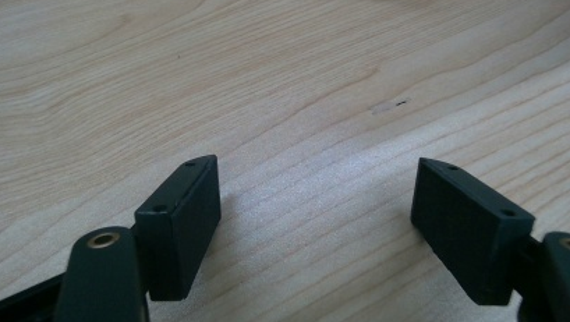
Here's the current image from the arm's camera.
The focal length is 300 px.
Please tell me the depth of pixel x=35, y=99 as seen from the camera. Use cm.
about 13.2 cm
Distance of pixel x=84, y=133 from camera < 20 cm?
yes
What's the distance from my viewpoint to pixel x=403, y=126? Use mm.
about 125 mm
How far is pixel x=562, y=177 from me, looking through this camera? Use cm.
about 11.3 cm
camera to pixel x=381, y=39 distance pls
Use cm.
about 15.1 cm
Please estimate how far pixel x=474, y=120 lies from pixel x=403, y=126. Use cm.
about 3.1 cm
